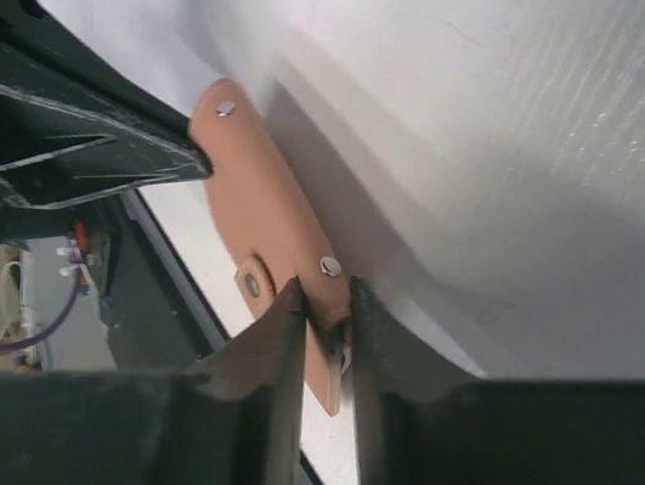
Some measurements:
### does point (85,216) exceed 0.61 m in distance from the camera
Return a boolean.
false

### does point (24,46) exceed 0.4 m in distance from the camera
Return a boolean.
false

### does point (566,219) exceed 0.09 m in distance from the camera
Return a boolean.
true

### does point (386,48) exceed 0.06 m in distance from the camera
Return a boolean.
true

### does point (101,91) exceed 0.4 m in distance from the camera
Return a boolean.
false

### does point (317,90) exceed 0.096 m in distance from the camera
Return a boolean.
true

